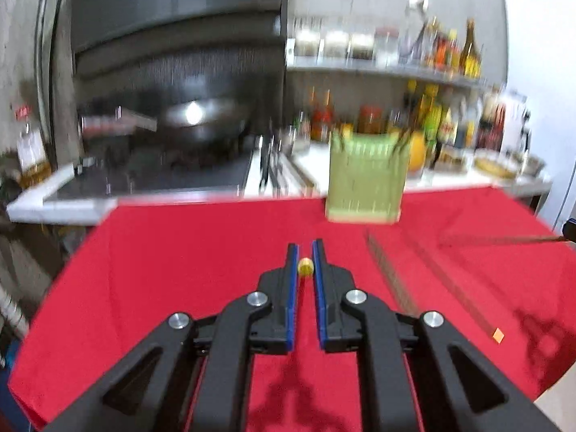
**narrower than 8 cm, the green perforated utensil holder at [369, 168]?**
No.

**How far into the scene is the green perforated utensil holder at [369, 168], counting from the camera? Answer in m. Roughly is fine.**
Depth: 0.40 m.

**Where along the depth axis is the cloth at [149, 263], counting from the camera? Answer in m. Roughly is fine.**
It's 0.32 m away.

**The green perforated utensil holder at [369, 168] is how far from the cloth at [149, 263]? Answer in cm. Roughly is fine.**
Just about 38 cm.

